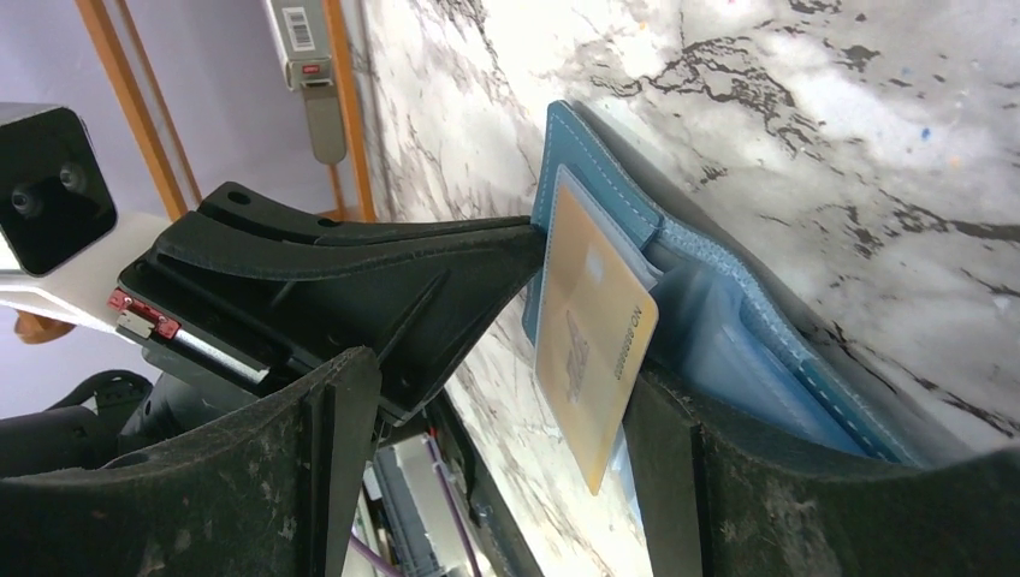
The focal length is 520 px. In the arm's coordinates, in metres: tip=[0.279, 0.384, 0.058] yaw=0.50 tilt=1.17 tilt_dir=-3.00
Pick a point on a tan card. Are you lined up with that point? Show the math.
Tan card: pixel (600, 311)
Where the gripper would land if it went straight down: (571, 335)
Error right in the picture ~ 0.014 m
Error up in the picture ~ 0.016 m
Picture right, in the arm's axes = (cos(yaw), sin(yaw)) = (cos(0.50), sin(0.50)) = (0.878, 0.479)
Picture up, in the arm's axes = (-sin(yaw), cos(yaw)) = (-0.479, 0.878)
Move = error right * picture right + error up * picture up = 0.014 * (0.878, 0.479) + 0.016 * (-0.479, 0.878) = (0.005, 0.021) m
Goal = tip + move = (0.279, 0.384) + (0.005, 0.021) = (0.284, 0.405) m
Length of the move = sqrt(0.005**2 + 0.021**2) = 0.022 m
Lined up (within 0.02 m)? 0.022 >= 0.02, so no
